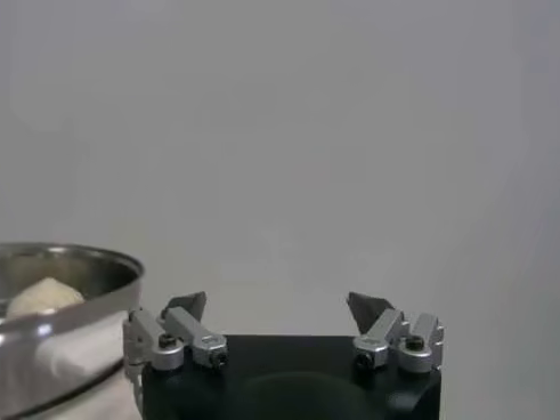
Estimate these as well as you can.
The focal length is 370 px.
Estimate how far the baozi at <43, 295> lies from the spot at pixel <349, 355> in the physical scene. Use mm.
365 mm
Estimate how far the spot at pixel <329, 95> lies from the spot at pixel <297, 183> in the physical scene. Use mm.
134 mm
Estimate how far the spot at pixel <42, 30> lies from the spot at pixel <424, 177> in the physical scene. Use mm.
744 mm
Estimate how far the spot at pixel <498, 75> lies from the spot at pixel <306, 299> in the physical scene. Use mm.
393 mm
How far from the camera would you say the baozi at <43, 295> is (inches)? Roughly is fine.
Roughly 15 in from the viewpoint.
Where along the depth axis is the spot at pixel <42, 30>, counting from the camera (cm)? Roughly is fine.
Approximately 70 cm.
